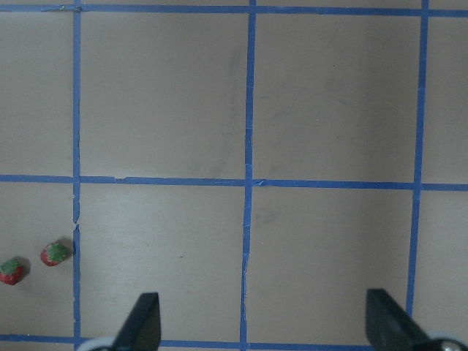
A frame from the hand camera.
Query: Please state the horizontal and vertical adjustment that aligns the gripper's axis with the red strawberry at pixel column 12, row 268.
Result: left 324 mm / down 101 mm
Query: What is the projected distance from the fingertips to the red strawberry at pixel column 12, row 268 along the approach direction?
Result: ~295 mm
